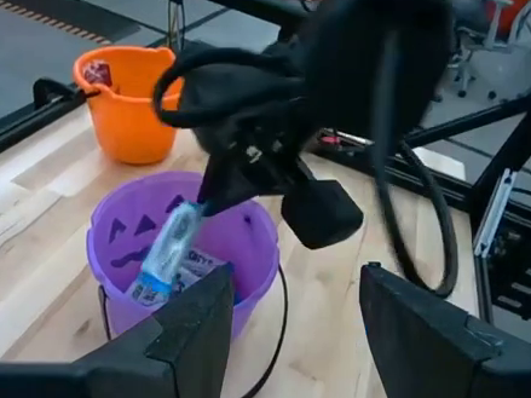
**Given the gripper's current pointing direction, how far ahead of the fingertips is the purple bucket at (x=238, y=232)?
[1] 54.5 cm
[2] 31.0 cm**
2

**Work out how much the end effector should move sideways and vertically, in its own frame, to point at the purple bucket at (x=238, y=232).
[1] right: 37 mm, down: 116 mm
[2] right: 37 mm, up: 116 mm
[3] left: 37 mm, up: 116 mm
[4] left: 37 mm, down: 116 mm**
4

